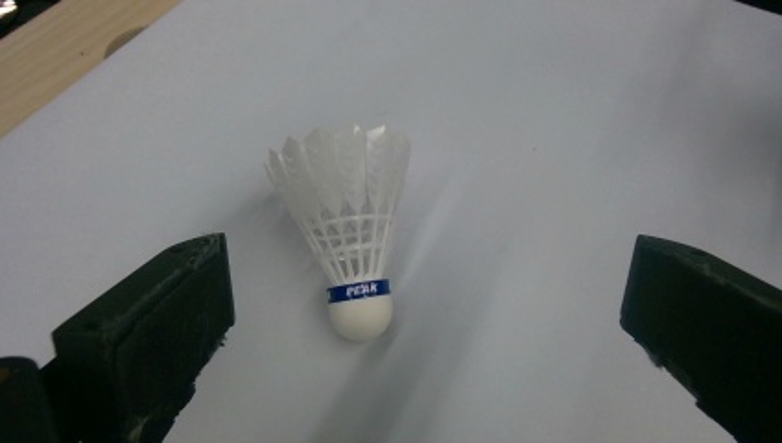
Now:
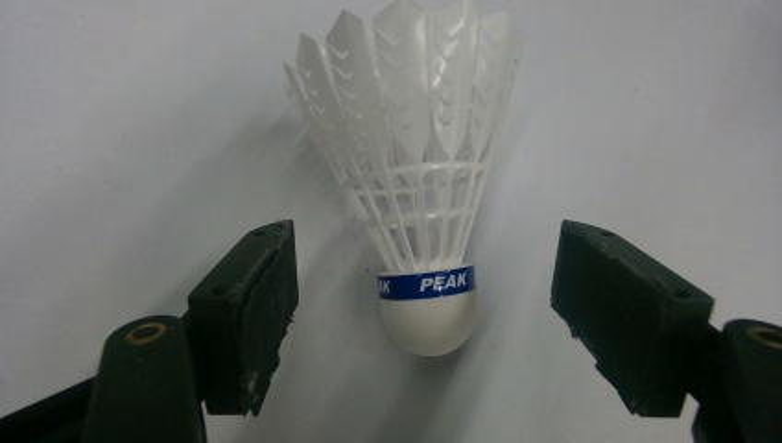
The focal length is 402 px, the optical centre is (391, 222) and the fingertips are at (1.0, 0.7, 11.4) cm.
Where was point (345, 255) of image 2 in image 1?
[313, 279]
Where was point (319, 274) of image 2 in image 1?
[294, 292]
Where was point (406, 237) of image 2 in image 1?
[337, 262]
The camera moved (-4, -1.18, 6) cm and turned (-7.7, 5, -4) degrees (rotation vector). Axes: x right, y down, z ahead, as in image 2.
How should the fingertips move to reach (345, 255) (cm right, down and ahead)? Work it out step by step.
Match in image 1: (313, 279)
Lens distortion: small
Without the rotation = (313, 279) rotated by (7.7, -5, 4) degrees = (275, 218)
Disparity in x = 275 - 345 = -70 px
Pixels from centre = 275 - 391 = -116 px
Depth = (focal length × move right - pixels from centre × move ahead) / disparity = (402 × (-4) - (-116) × 6) / (-70) = (-1608 - (-696)) / (-70) = -912 / (-70) = 13.0 cm
Right of the camera = (x - centre x) × depth / focal length = (345 - 391) × 13.0 / 402 = -1.5 cm
Down from the camera = (y - centre y) × depth / focal length = (255 - 222) × 13.0 / 402 = 1.1 cm
From the fingertips = (right, down, depth) - fingertips = (-1.5, 1.1, 13.0) - (1.0, 0.7, 11.4) = (-2.5, 0.4, 1.6) cm
Would the fingertips close on that exact spot? no
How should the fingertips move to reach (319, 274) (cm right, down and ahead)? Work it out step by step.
Match in image 1: (294, 292)
Lens distortion: small
Without the rotation = (294, 292) rotated by (7.7, -5, 4) degrees = (255, 230)
Disparity in x = 255 - 319 = -64 px
Pixels from centre = 255 - 391 = -136 px
Depth = (focal length × move right - pixels from centre × move ahead) / disparity = (402 × (-4) - (-136) × 6) / (-64) = (-1608 - (-816)) / (-64) = -792 / (-64) = 12.4 cm
Right of the camera = (x - centre x) × depth / focal length = (319 - 391) × 12.4 / 402 = -2.2 cm
Down from the camera = (y - centre y) × depth / focal length = (274 - 222) × 12.4 / 402 = 1.6 cm
From the fingertips = (right, down, depth) - fingertips = (-2.2, 1.6, 12.4) - (1.0, 0.7, 11.4) = (-3.2, 0.9, 1.0) cm
Would the fingertips close on that exact spot? maybe
